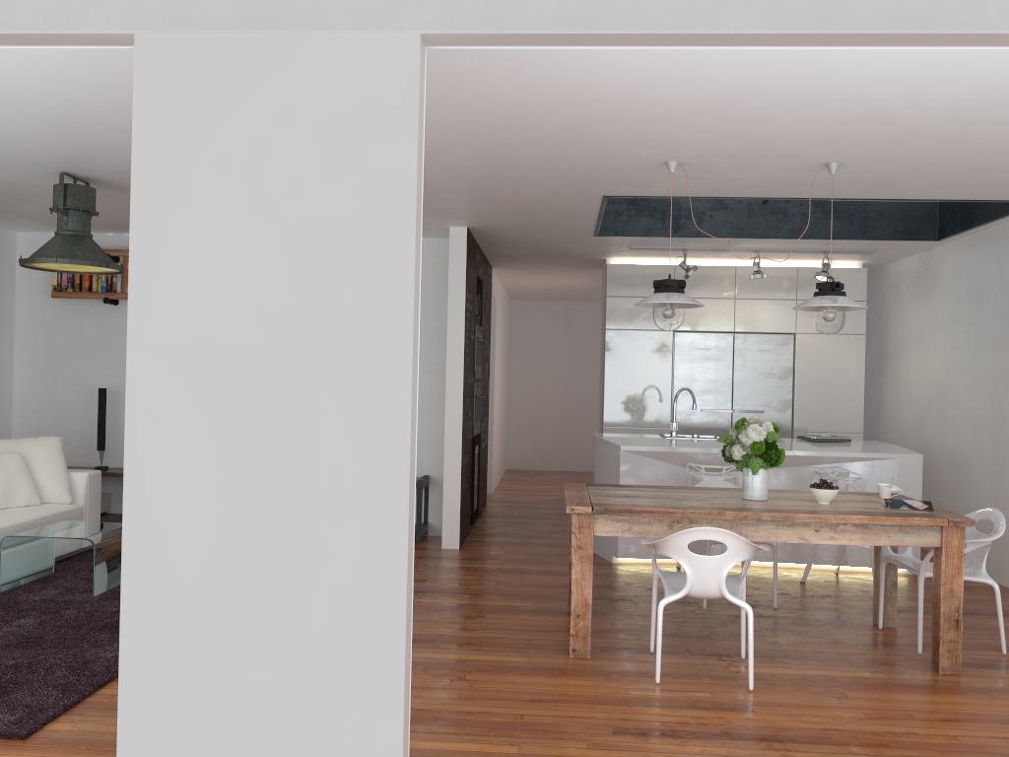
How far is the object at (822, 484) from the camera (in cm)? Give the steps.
Edge pixels: (809, 485), (838, 486)
True size ≈ 15.0 cm
Size in the image = √((838 - 809)² + (486 - 485)²) = 29 px
Focal length ≈ 870 px
Distance = focal length × true size / size in the image = 870 × 15.0 / 29 = 450.0 cm
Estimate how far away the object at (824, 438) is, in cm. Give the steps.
Edge pixels: (797, 438), (851, 438)
True size ≈ 42.7 cm
Size in the image = 851 - 797 = 54 px
Distance = focal length × true size / size in the image = 870 × 42.7 / 54 = 687.9 cm
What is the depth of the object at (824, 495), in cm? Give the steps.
Edge pixels: (809, 489), (838, 490)
True size ≈ 14.8 cm
Size in the image = √((838 - 809)² + (490 - 489)²) = 29 px
Distance = focal length × true size / size in the image = 870 × 14.8 / 29 = 444.0 cm
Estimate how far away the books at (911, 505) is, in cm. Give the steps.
Edge pixels: (883, 502), (933, 506)
True size ≈ 25.4 cm
Size in the image = √((933 - 883)² + (506 - 502)²) = 50 px
Distance = focal length × true size / size in the image = 870 × 25.4 / 50 = 442.0 cm
